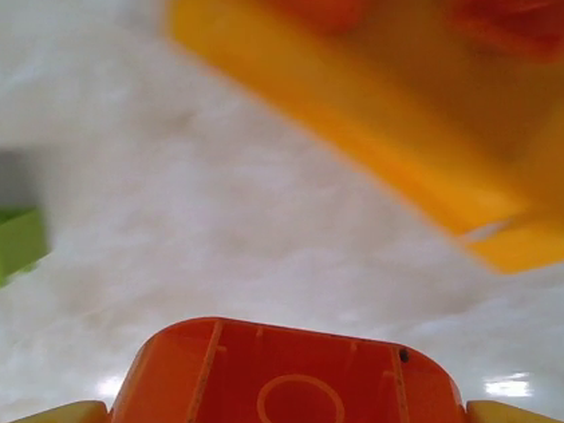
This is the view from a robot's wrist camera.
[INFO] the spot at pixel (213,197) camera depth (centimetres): 19
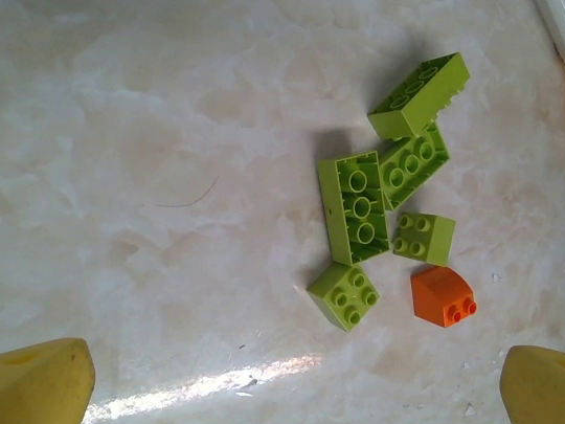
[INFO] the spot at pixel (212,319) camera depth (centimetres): 23
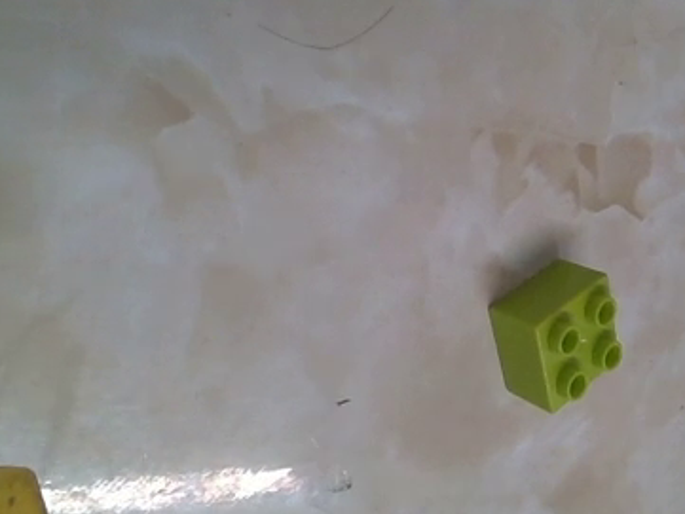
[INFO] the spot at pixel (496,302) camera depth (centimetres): 22
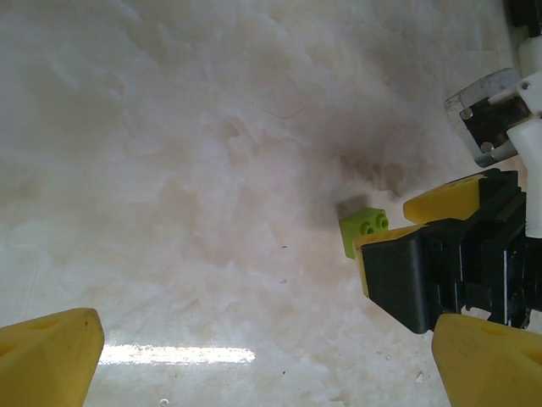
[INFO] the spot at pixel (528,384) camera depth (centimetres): 6
